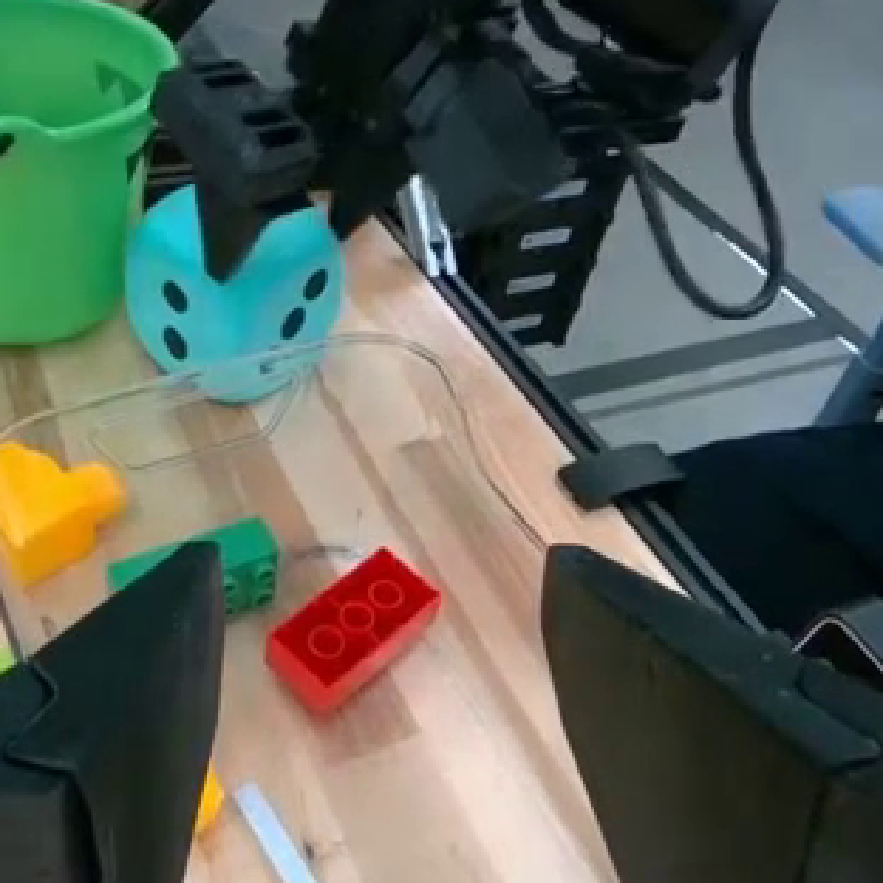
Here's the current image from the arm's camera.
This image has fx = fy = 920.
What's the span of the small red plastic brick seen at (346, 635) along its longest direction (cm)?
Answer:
6.5
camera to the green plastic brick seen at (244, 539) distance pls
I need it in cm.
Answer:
35.4
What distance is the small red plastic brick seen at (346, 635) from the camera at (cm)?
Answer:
33.8
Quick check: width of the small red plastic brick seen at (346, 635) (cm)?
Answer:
3.4
